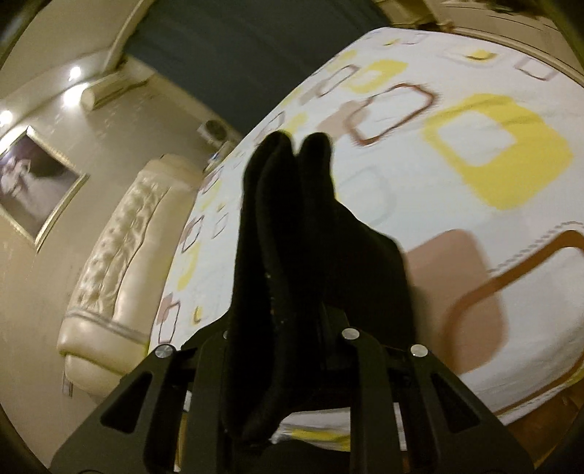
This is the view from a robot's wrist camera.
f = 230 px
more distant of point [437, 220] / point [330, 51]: point [330, 51]
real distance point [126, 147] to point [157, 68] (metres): 1.4
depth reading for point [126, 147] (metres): 1.7
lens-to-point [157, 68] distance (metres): 2.0
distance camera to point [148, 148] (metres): 1.9
